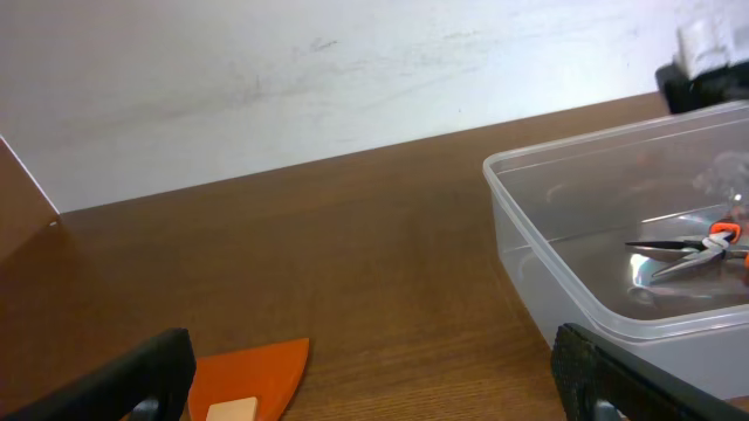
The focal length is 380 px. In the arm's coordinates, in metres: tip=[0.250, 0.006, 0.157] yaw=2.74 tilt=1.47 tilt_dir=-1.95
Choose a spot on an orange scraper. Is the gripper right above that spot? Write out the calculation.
Orange scraper: at (255, 372)
Spot straight below the gripper: below the image
Error right in the image ~ -0.122 m
Error up in the image ~ 0.113 m
Image right, in the arm's axes = (cos(yaw), sin(yaw)) = (cos(2.74), sin(2.74)) = (-0.920, 0.391)
Image up, in the arm's axes = (-sin(yaw), cos(yaw)) = (-0.391, -0.920)
Move = error right * image right + error up * image up = -0.122 * (-0.920, 0.391) + 0.113 * (-0.391, -0.920) = (0.068, -0.152) m
New position = tip + move = (0.250, 0.006) + (0.068, -0.152) = (0.318, -0.146) m
Distance to move = sqrt(0.068**2 + (-0.152)**2) = 0.167 m
Lined up (within 0.02 m)? 0.167 >= 0.02, so no
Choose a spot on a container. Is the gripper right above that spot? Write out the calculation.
Container: at (638, 181)
Spot straight below the gripper: below the image
Error right in the image ~ 0.210 m
Error up in the image ~ 0.229 m
Image right, in the arm's axes = (cos(yaw), sin(yaw)) = (cos(2.74), sin(2.74)) = (-0.920, 0.391)
Image up, in the arm's axes = (-sin(yaw), cos(yaw)) = (-0.391, -0.920)
Move = error right * image right + error up * image up = 0.210 * (-0.920, 0.391) + 0.229 * (-0.391, -0.920) = (-0.283, -0.129) m
New position = tip + move = (0.250, 0.006) + (-0.283, -0.129) = (-0.033, -0.123) m
Distance to move = sqrt((-0.283)**2 + (-0.129)**2) = 0.311 m
Lined up (within 0.02 m)? 0.311 >= 0.02, so no
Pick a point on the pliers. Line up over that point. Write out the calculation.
Pliers: at (687, 253)
Spot straight below the gripper: below the image
Error right in the image ~ 0.231 m
Error up in the image ~ 0.183 m
Image right, in the arm's axes = (cos(yaw), sin(yaw)) = (cos(2.74), sin(2.74)) = (-0.920, 0.391)
Image up, in the arm's axes = (-sin(yaw), cos(yaw)) = (-0.391, -0.920)
Move = error right * image right + error up * image up = 0.231 * (-0.920, 0.391) + 0.183 * (-0.391, -0.920) = (-0.284, -0.078) m
New position = tip + move = (0.250, 0.006) + (-0.284, -0.078) = (-0.034, -0.072) m
Distance to move = sqrt((-0.284)**2 + (-0.078)**2) = 0.295 m
Lined up before the move (within 0.02 m)? 0.295 >= 0.02, so no
